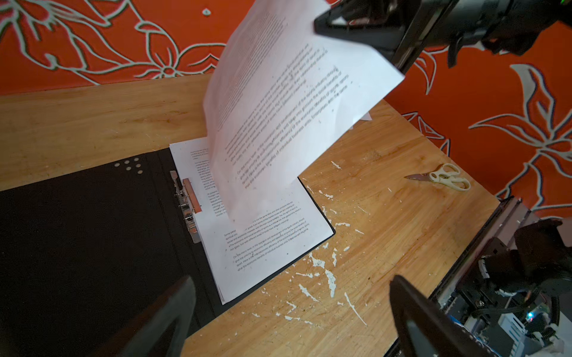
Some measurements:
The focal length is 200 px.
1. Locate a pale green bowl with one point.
I don't see any pale green bowl in this image.
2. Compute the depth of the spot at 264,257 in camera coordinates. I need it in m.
Approximately 0.329 m.
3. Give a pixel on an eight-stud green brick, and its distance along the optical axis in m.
This photo doesn't show any eight-stud green brick.
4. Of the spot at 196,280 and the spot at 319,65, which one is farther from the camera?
The spot at 196,280 is more distant.
